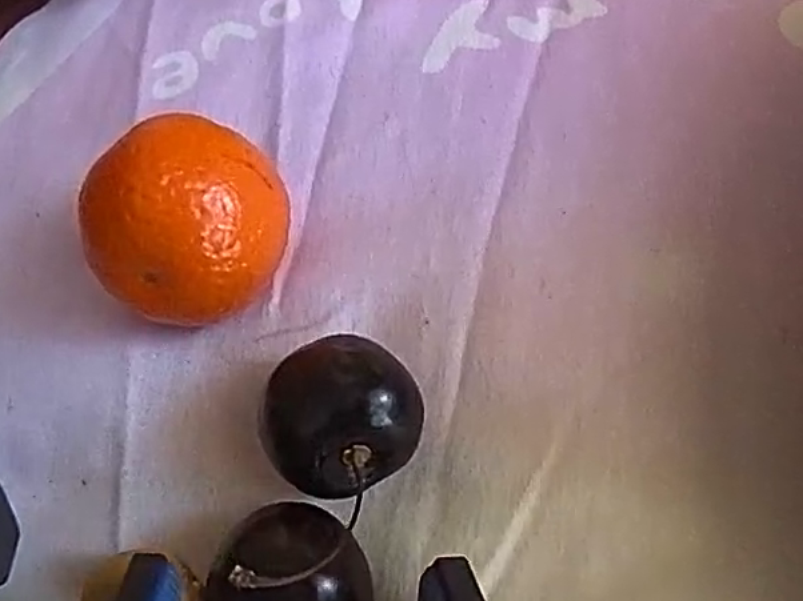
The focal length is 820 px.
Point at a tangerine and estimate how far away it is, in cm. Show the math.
Position in the image: (182, 212)
Edge pixels: (92, 165), (274, 274)
Size in pixels = sqrt((274 - 92)^2 + (274 - 165)^2) = 212 px
Real size ≈ 3.8 cm
Distance from the camera = focal length * real size / size in pixels = 820 * 3.8 / 212 = 14.7 cm
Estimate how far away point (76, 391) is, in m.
0.164
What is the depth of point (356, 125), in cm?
16.7
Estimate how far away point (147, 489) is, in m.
0.151
